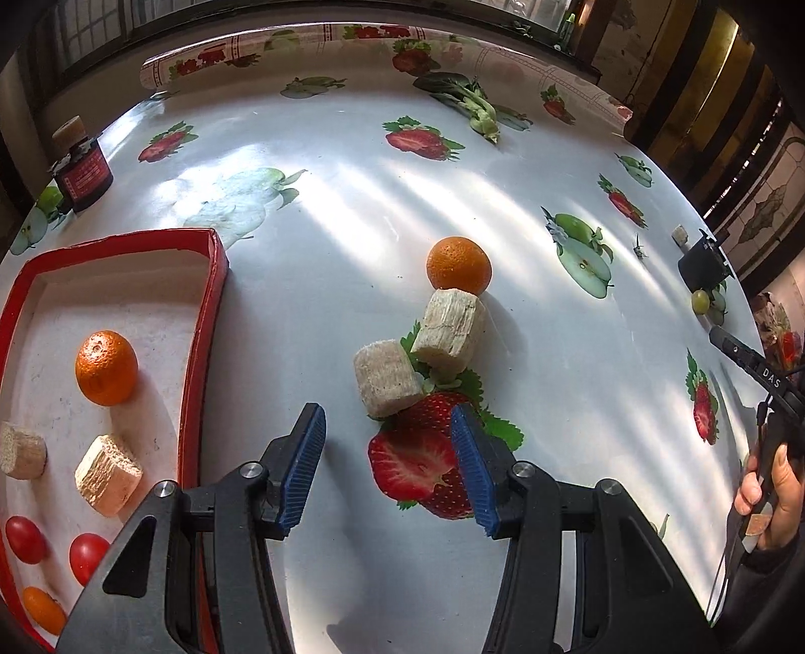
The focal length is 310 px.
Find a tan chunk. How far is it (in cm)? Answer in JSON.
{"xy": [390, 385], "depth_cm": 11.9}
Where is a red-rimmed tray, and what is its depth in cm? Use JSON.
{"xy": [152, 287], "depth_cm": 14.4}
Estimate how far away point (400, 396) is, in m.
0.12
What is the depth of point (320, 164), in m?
0.21
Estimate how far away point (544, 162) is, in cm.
27.3
